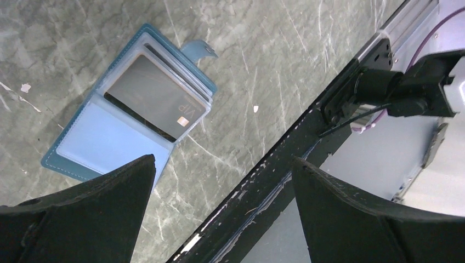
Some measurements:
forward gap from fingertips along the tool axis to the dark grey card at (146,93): 90 mm
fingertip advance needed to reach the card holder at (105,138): 51 mm
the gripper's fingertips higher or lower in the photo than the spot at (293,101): lower
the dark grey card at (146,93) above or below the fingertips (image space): above
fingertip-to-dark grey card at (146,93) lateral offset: 76 mm left
